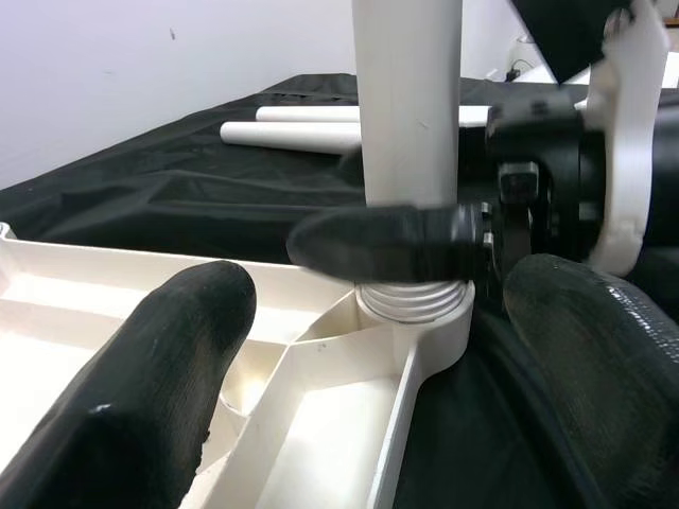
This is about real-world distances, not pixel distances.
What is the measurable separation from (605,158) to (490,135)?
3.4 centimetres

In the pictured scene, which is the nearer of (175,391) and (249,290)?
(175,391)

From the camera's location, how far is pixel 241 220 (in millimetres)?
310

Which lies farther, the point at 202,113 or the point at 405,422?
the point at 202,113

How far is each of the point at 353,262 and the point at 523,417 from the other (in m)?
0.101

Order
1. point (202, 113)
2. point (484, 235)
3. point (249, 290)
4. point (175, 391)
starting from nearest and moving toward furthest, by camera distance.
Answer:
point (175, 391), point (249, 290), point (484, 235), point (202, 113)

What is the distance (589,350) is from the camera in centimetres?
7.1

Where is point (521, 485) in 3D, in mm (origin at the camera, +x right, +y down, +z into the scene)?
(66, 87, 160)

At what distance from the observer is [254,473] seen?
0.539 ft

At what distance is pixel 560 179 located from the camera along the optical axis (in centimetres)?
12.8

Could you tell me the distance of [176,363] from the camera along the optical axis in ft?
0.209

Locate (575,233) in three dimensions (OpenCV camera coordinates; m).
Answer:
(0.070, -0.006, 0.131)

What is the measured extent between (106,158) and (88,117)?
2.46 inches

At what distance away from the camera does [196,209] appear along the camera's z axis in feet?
1.060

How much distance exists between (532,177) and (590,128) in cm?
2.1

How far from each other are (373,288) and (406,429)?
0.192 ft

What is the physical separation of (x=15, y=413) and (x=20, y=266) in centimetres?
12.1

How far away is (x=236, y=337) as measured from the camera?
3.48 inches

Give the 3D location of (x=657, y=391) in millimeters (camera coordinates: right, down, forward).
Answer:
(41, 18, 57)

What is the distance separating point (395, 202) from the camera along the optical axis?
164mm

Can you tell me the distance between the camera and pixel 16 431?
8.10 inches

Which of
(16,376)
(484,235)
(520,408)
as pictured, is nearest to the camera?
(484,235)

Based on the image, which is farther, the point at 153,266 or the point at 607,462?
the point at 153,266
